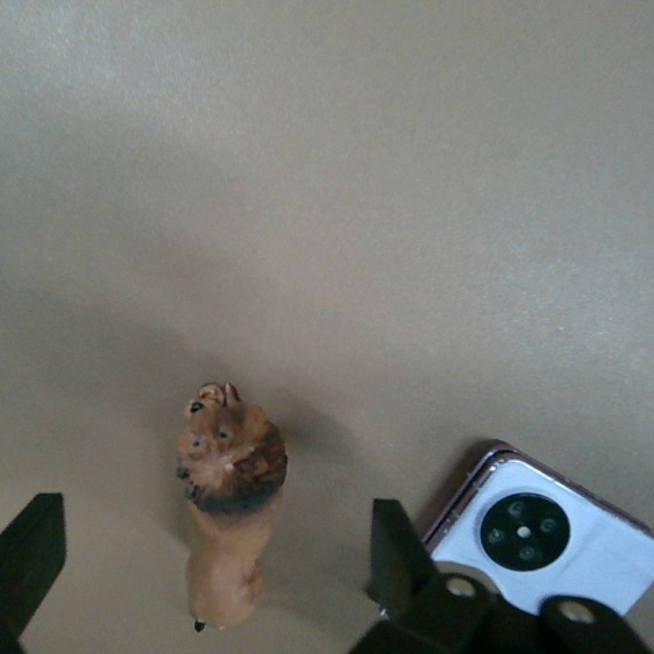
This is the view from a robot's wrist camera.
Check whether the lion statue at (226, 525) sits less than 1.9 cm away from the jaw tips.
Yes

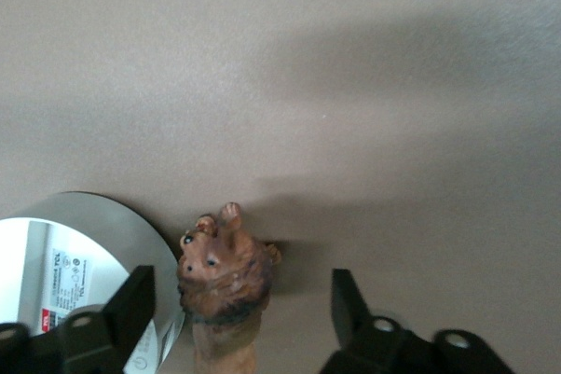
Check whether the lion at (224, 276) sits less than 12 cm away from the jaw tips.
Yes

